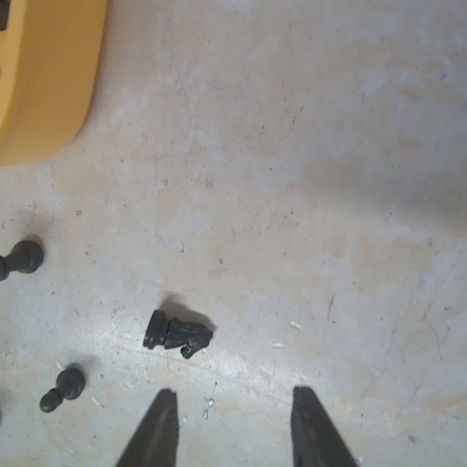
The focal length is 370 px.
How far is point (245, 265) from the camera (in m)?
0.177
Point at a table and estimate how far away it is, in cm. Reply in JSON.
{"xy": [455, 122], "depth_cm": 15.3}
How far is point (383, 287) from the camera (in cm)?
16.4
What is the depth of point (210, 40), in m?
0.173
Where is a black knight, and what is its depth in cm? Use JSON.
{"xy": [178, 334], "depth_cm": 17.7}
